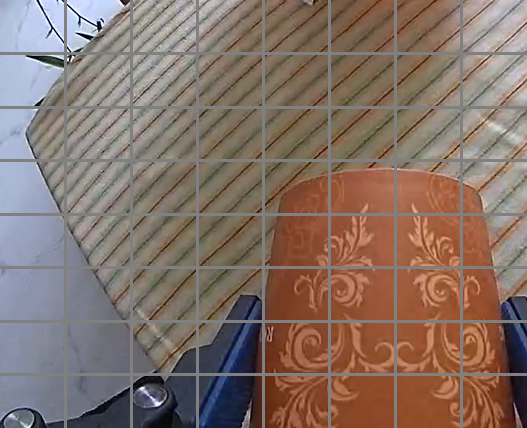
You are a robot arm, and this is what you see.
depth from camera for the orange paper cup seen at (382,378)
approx. 81 mm
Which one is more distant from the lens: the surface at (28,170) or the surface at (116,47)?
the surface at (28,170)
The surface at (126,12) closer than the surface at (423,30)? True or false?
false
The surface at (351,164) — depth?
approx. 178 mm
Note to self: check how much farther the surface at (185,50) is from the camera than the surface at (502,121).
approx. 63 mm
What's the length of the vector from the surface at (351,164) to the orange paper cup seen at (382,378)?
approx. 110 mm
